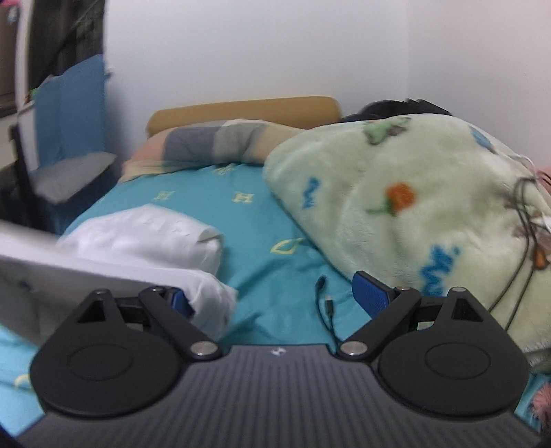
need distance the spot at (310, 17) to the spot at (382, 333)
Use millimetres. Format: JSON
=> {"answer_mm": 1251}
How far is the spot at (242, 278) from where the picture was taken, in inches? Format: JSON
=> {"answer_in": 13.3}
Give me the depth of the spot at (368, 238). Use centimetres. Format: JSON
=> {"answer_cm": 29.8}
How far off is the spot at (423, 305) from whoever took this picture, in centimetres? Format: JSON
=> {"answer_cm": 7.8}
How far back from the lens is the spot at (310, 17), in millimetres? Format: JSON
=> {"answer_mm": 908}
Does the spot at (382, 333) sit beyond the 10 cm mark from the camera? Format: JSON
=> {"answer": false}
